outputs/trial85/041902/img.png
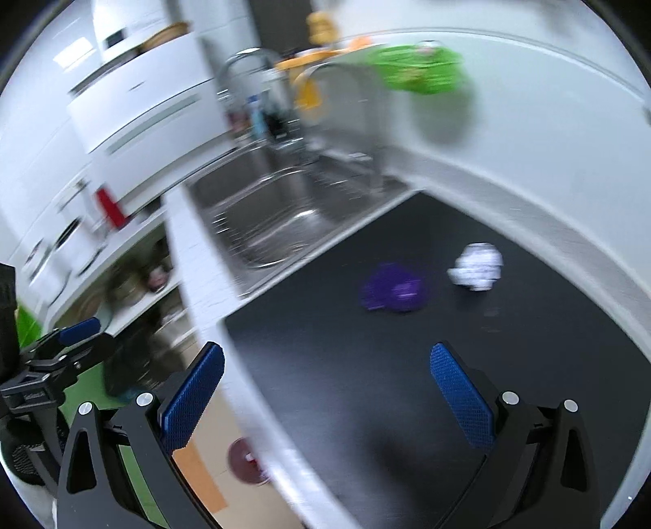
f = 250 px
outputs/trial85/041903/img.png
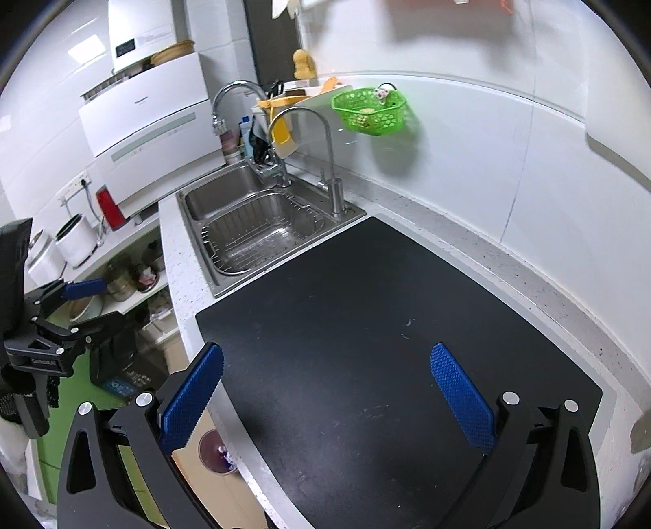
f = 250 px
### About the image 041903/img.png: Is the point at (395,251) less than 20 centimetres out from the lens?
no

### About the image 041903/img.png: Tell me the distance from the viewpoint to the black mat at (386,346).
I'd estimate 34.7 centimetres.

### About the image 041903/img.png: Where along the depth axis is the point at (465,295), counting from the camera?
The camera is 38.7 centimetres from the point at (465,295).

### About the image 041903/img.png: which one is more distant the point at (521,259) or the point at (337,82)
Farther: the point at (337,82)

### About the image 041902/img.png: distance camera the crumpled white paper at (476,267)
27.6 centimetres, roughly.

